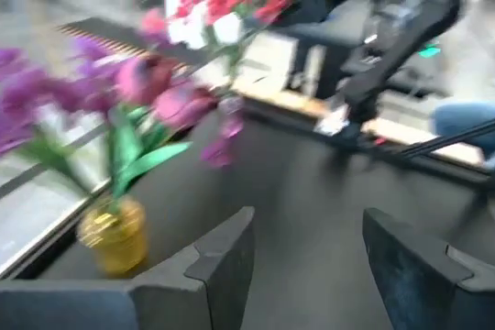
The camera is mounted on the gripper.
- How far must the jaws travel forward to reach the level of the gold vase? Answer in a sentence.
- Along where the gripper points, the separation between its tips and the gold vase is 223 mm.
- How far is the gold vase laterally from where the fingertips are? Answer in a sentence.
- The side offset from the fingertips to the gold vase works out to 228 mm left.
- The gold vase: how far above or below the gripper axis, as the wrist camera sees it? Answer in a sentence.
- In the eye-in-hand camera, the up/down gap between the gripper's aim and the gold vase is 147 mm down.
